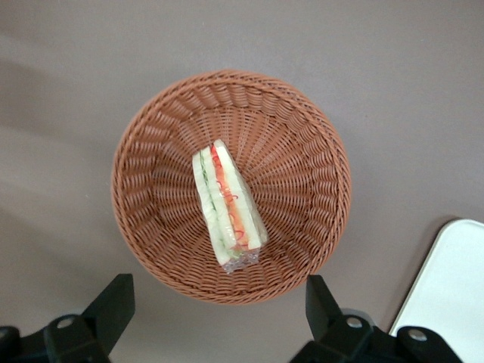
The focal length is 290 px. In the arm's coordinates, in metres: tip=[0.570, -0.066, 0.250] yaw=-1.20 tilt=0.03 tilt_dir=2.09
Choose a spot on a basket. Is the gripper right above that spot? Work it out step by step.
Basket: pixel (151, 136)
Going straight down, the gripper lands at: (236, 211)
Error right in the picture ≈ -0.108 m
Error up in the picture ≈ 0.080 m
Picture right, in the arm's axes = (cos(yaw), sin(yaw)) = (cos(-1.20), sin(-1.20)) = (0.362, -0.932)
Picture up, in the arm's axes = (-sin(yaw), cos(yaw)) = (0.932, 0.362)
Move = error right · picture right + error up · picture up = -0.108 · (0.362, -0.932) + 0.080 · (0.932, 0.362) = (0.035, 0.130) m
New position = tip + move = (0.570, -0.066) + (0.035, 0.130) = (0.605, 0.064) m
Length of the move = √(0.035² + 0.130²) = 0.135 m
Lined up (within 0.02 m)? 0.135 ≥ 0.02, so no
